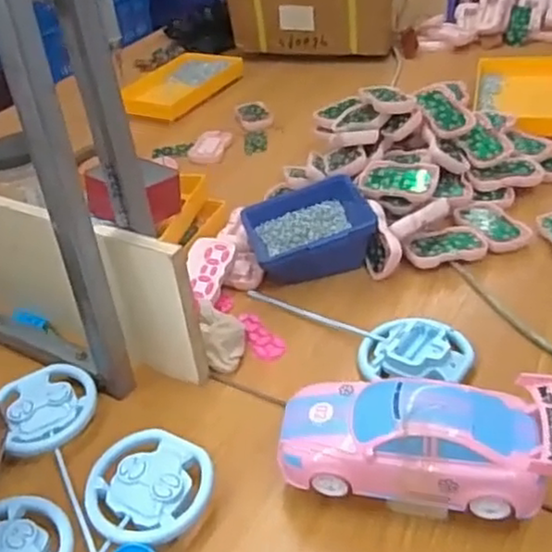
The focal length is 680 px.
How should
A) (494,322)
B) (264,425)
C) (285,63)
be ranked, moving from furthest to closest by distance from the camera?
(285,63), (494,322), (264,425)

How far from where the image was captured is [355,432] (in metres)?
0.522

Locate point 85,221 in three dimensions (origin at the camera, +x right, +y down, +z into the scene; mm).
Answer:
(-159, -46, 550)

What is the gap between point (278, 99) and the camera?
117.3 centimetres

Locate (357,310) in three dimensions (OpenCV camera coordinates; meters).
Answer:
(0.084, 0.034, 0.740)

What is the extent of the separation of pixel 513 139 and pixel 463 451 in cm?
54.9

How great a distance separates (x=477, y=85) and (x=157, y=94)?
0.545 m

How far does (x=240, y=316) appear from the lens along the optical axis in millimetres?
734

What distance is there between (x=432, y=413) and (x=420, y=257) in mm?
286

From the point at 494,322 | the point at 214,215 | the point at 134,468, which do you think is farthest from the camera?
the point at 214,215

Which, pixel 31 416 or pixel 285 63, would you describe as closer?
pixel 31 416

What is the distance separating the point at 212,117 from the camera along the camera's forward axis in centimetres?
114.5

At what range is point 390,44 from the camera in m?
1.276

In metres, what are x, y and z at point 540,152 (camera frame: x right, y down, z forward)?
(0.341, -0.165, 0.907)

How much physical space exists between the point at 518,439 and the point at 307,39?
38.43 inches

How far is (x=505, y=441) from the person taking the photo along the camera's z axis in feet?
1.656

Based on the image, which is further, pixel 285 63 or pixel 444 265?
pixel 285 63

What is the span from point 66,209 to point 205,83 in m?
0.769

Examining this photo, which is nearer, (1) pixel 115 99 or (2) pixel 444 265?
(1) pixel 115 99

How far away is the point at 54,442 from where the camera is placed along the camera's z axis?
0.608 m

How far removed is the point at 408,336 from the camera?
26.13 inches

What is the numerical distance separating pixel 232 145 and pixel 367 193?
0.324 metres

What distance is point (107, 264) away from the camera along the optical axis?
0.618 metres
